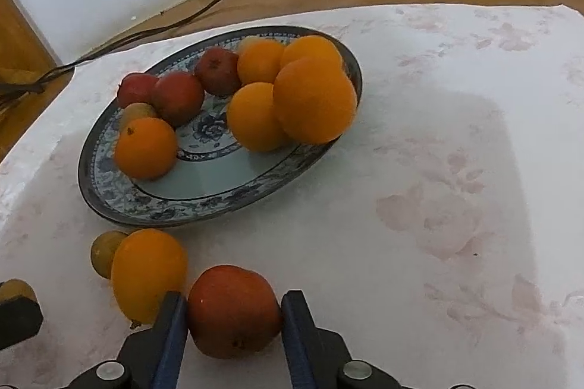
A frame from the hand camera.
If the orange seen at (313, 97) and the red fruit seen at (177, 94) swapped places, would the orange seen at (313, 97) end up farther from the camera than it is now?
yes
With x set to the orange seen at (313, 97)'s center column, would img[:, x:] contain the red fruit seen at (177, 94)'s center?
no
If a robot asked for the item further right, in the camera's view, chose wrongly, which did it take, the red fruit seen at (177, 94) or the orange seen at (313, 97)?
the red fruit
